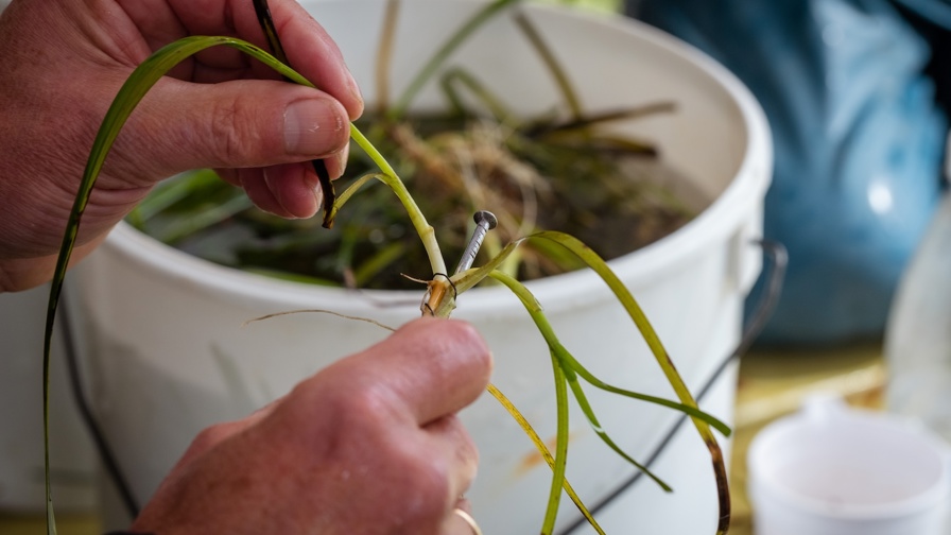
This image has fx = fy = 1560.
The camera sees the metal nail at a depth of 461 millimeters.
